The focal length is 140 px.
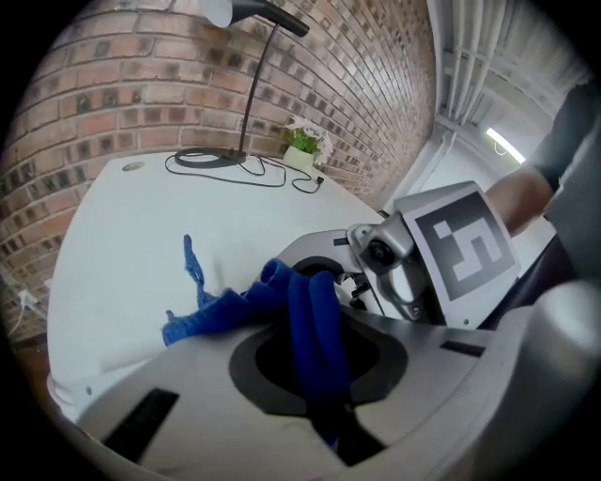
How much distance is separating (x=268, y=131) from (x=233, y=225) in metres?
0.46

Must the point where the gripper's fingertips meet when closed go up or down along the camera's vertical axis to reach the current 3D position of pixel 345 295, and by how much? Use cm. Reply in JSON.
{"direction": "down", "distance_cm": 3.2}

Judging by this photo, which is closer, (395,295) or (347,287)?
(395,295)

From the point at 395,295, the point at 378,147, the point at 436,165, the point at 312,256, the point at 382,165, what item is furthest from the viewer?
the point at 436,165

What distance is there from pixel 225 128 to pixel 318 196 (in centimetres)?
37.6

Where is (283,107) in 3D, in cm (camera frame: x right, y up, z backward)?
(-10.9, 46.8, -41.1)

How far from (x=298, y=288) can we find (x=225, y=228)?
0.520ft

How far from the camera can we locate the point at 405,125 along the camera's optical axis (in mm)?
1130

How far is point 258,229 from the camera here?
0.21 metres

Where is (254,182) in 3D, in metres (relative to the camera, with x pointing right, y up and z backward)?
(-0.142, 0.126, -0.319)

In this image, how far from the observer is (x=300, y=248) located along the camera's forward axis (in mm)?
115

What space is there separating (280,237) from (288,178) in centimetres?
27.0

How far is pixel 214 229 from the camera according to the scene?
175 millimetres

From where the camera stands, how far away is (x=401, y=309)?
0.08m

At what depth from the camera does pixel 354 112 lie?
63.5cm

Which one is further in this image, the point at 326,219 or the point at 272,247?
the point at 326,219

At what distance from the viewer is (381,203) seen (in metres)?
2.85

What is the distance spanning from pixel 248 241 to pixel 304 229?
0.11m

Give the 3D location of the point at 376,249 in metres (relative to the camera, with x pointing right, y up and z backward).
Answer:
(0.036, -0.009, -0.076)

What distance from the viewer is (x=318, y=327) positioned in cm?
7.2

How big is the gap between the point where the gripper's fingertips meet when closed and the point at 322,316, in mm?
36

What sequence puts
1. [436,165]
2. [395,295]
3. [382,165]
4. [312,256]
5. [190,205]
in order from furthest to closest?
[436,165] > [382,165] > [190,205] > [312,256] > [395,295]

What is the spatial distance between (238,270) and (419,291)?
0.17m

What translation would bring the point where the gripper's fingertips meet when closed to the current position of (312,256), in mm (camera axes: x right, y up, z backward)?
(-8, 36, 0)

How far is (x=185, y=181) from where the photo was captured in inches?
8.43

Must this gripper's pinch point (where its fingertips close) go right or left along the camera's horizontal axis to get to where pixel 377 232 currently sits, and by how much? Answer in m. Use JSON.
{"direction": "right", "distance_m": 0.026}
